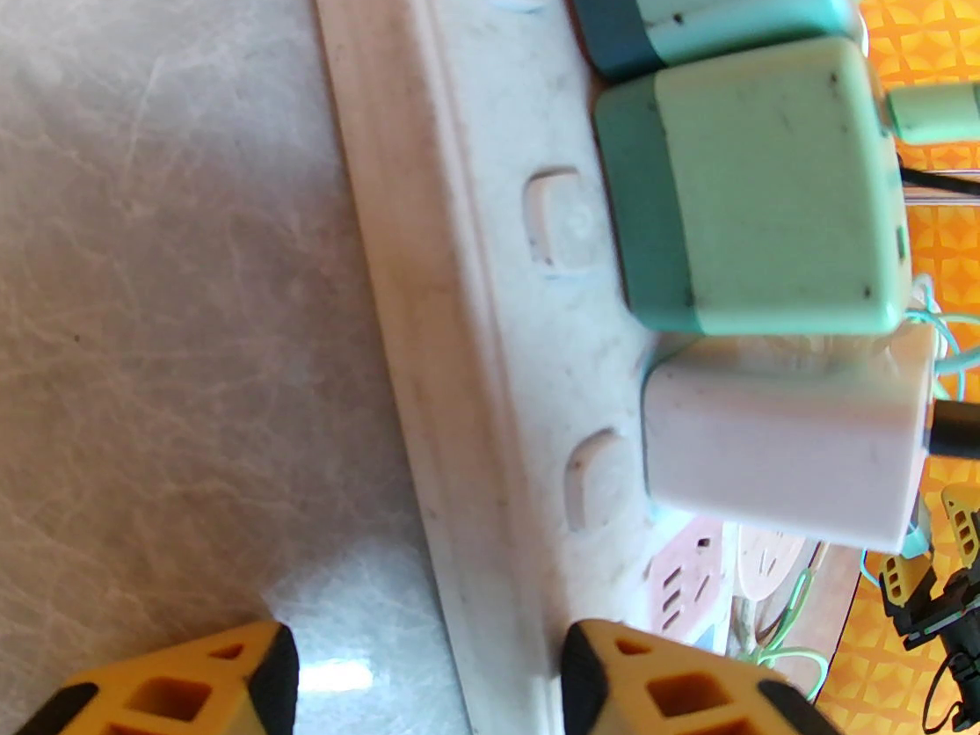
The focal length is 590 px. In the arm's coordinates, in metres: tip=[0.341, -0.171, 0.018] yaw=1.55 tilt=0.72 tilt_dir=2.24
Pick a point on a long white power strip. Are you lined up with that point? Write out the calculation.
Long white power strip: pixel (517, 353)
Spot straight below the gripper: (349, 595)
Gap right in the picture: about 0.008 m
Gap up in the picture: about 0.045 m
Picture right, in the arm's axes = (cos(yaw), sin(yaw)) = (cos(1.55), sin(1.55)) = (0.021, 1.000)
Picture up, in the arm's axes = (-sin(yaw), cos(yaw)) = (-1.000, 0.021)
Move = gap right * picture right + gap up * picture up = 0.008 * (0.021, 1.000) + 0.045 * (-1.000, 0.021) = (-0.045, 0.009) m
Target = tip + move = (0.341, -0.171) + (-0.045, 0.009) = (0.296, -0.162) m
Distance to move = sqrt((-0.045)^2 + 0.009^2) = 0.046 m
Lined up (within 0.02 m)? 0.046 >= 0.02, so no
